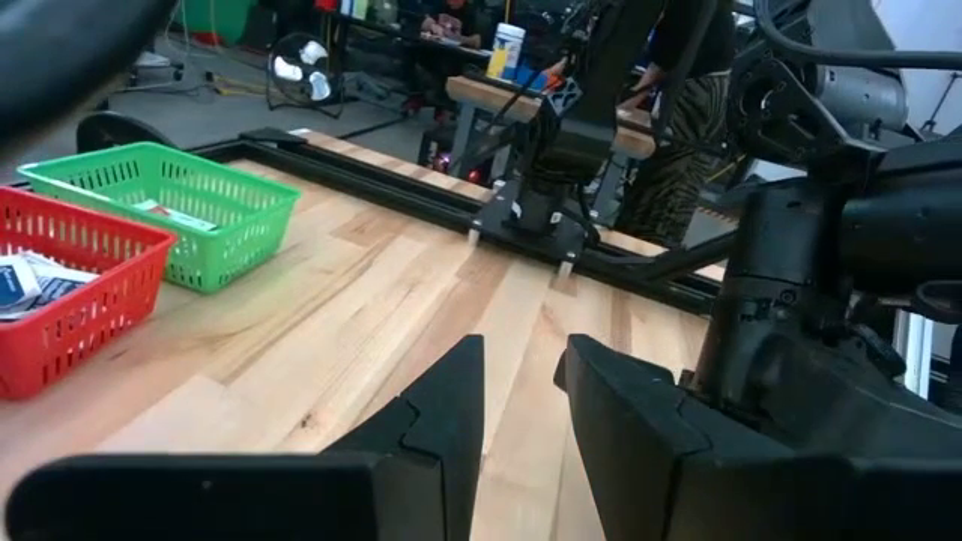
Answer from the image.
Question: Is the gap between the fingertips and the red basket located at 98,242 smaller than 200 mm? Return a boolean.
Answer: False

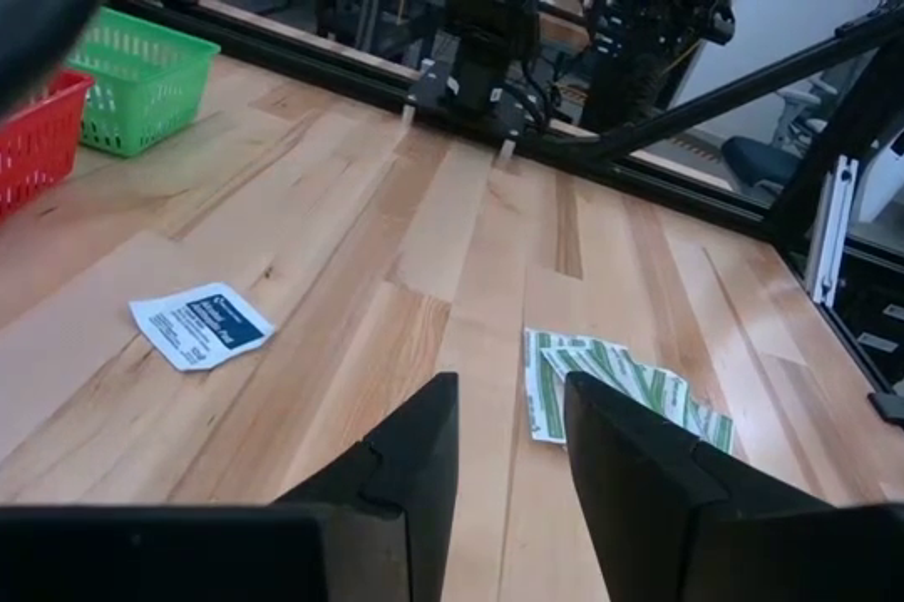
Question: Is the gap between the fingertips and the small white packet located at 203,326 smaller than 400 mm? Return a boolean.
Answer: True

